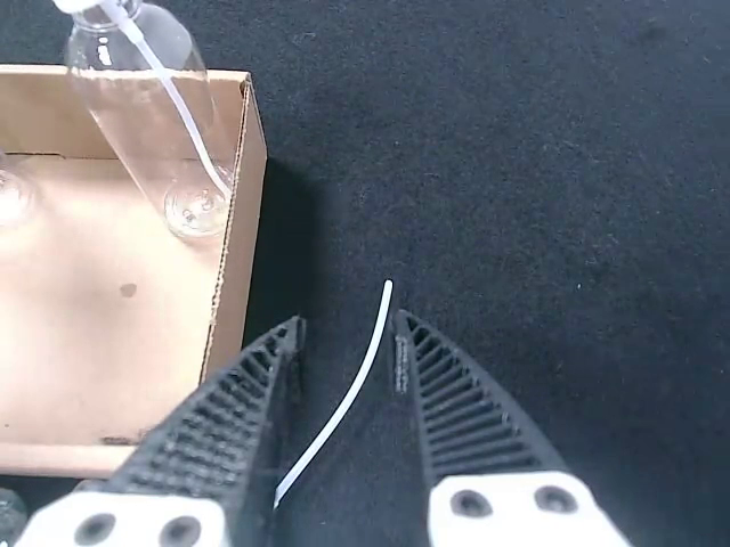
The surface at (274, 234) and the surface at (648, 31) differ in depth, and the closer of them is the surface at (274, 234).
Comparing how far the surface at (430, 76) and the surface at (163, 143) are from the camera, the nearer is the surface at (163, 143).
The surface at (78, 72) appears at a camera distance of 0.153 m.
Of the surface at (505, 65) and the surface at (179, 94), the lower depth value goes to the surface at (179, 94).
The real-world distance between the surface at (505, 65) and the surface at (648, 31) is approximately 0.083 m.
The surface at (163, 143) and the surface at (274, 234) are 0.069 m apart.
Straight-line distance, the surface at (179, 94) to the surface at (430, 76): 0.150 m.
